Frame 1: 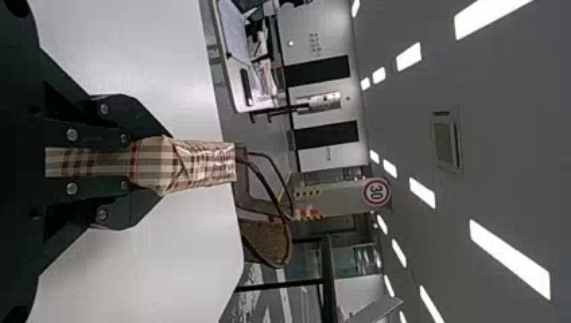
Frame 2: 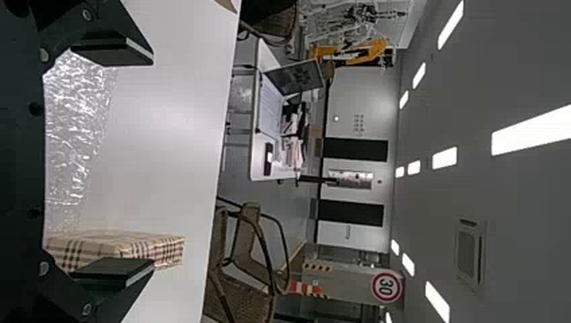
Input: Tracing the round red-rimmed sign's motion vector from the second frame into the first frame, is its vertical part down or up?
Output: Up
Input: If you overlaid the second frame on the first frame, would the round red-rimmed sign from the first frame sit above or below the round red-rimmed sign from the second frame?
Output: Above
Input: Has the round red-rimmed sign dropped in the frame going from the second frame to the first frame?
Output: No
